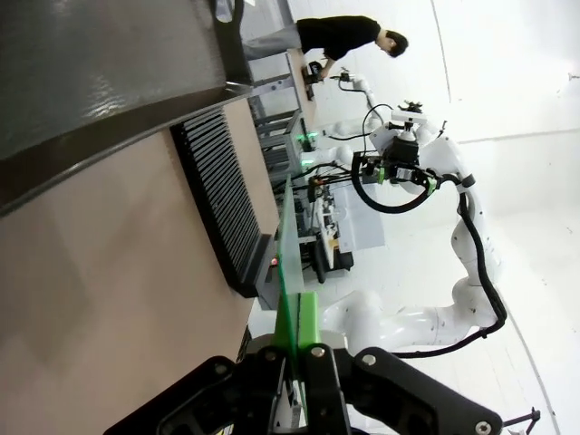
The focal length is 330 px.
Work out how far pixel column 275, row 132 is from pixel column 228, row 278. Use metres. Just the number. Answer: 2.10
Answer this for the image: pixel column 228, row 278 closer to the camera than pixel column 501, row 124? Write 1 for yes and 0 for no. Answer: 1
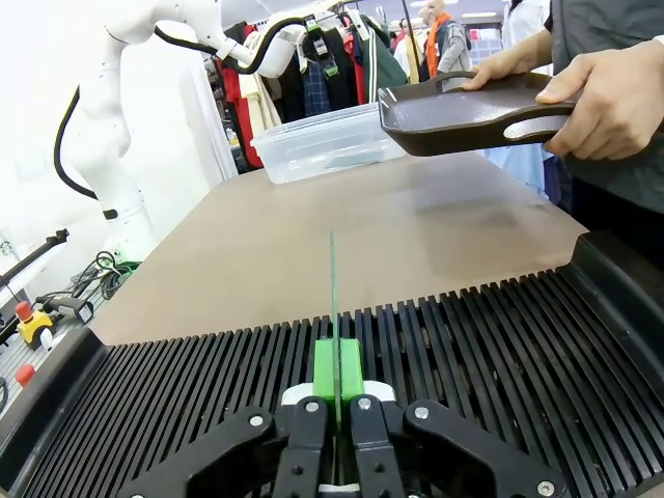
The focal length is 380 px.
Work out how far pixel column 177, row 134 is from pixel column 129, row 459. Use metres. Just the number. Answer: 1.85
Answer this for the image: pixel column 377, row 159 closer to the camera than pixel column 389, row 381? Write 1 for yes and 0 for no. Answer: 0
